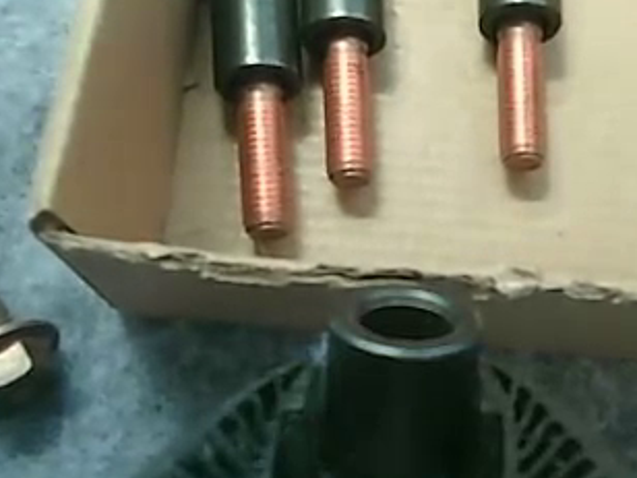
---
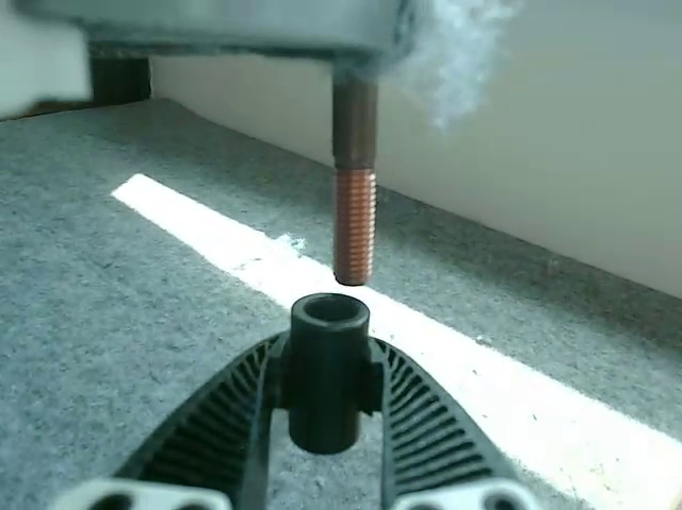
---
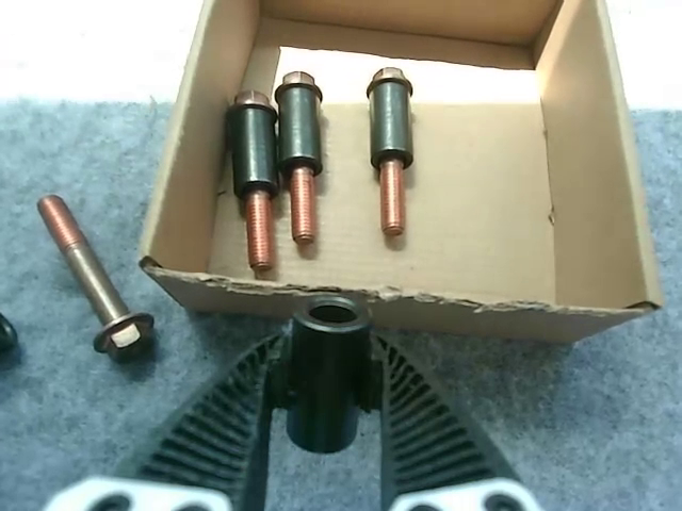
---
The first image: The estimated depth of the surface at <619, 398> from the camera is 18cm.
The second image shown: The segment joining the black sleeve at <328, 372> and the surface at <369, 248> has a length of 3cm.
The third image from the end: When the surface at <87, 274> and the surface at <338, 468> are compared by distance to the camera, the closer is the surface at <338, 468>.
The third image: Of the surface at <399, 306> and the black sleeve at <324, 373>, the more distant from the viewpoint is the surface at <399, 306>.
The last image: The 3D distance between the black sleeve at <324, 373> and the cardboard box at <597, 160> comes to 13cm.
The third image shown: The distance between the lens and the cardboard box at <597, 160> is 18cm.
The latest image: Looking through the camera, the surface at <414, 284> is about 19cm away.
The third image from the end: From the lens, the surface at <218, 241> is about 19cm away.
